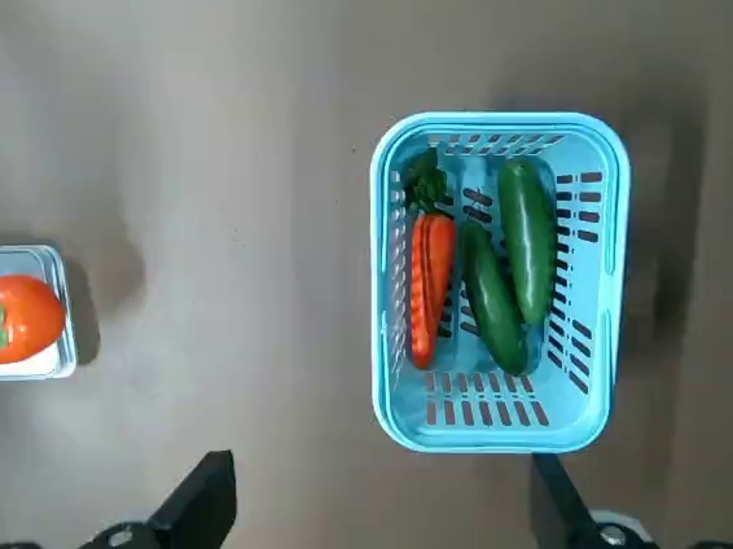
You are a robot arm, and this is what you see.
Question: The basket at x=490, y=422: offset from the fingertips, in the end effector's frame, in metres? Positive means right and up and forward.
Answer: [0.076, -0.105, 0.284]

